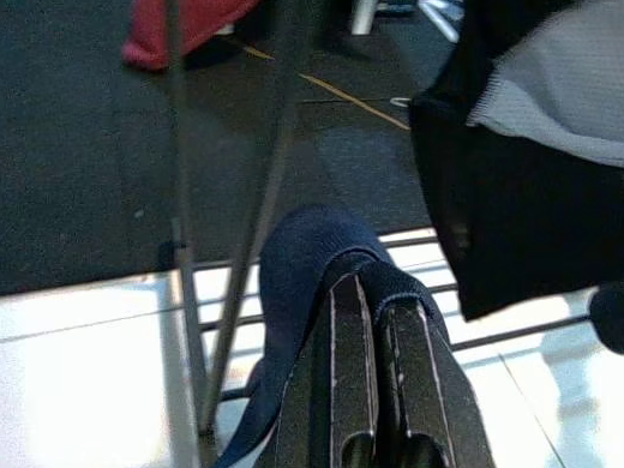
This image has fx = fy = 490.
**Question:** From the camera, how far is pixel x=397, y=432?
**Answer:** It's 0.067 meters away.

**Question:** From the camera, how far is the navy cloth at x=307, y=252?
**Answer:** It's 0.127 meters away.

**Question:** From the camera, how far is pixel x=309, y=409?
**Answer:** It's 0.070 meters away.

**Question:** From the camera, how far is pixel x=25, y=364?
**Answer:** It's 0.768 meters away.

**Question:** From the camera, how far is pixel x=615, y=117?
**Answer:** It's 0.261 meters away.

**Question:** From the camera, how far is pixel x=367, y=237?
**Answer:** It's 0.128 meters away.

